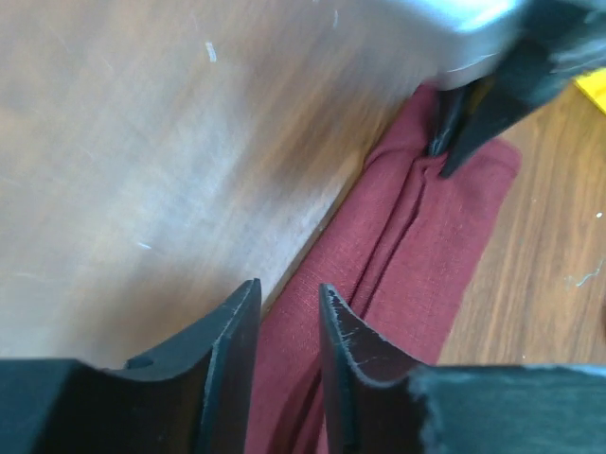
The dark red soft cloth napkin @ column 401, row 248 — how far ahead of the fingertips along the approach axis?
Approx. 0.058 meters.
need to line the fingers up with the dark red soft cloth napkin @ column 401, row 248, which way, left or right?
For the dark red soft cloth napkin @ column 401, row 248, it's right.
